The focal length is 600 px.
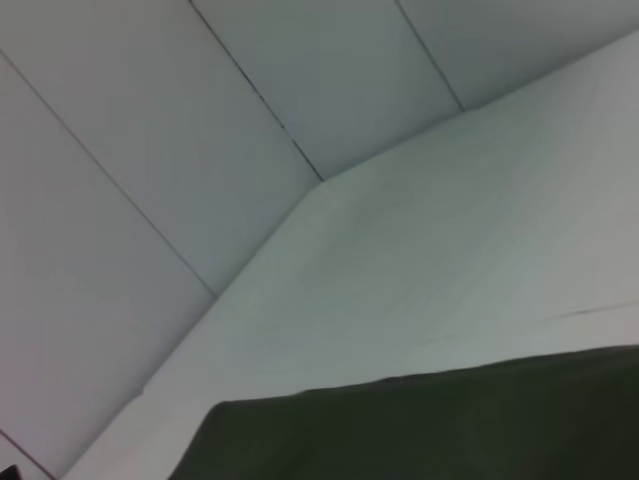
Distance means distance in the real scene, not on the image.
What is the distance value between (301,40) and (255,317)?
20.93 inches

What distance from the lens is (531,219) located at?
0.590 meters

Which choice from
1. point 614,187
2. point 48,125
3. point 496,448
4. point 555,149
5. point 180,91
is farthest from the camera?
point 180,91

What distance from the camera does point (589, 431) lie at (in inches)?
13.68

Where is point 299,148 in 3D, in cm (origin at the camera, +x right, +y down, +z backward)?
(-5.5, -19.8, -127.8)

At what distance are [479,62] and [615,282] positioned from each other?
2.025 feet

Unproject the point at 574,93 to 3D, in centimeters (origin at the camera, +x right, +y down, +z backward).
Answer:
(32.3, -19.2, -79.0)

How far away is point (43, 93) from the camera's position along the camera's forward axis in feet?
3.130

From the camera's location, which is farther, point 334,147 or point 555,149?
point 334,147

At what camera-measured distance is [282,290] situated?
0.894 m

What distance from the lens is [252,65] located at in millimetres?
1194

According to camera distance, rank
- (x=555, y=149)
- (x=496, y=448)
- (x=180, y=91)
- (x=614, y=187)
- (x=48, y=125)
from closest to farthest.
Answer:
(x=496, y=448) < (x=614, y=187) < (x=555, y=149) < (x=48, y=125) < (x=180, y=91)

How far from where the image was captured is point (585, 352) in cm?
40.1

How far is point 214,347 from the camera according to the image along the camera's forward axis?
0.888m

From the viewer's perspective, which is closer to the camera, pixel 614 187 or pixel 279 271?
pixel 614 187

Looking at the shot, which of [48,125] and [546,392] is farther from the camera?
[48,125]

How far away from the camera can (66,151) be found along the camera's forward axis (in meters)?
0.962

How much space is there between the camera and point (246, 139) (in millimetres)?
1207

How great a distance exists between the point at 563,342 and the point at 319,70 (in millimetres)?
824

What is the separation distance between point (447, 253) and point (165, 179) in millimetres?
607

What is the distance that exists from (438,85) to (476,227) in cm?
45.4

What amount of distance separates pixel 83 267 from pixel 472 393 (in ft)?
2.304

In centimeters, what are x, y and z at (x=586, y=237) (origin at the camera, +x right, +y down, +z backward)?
(21.7, -0.4, -50.7)
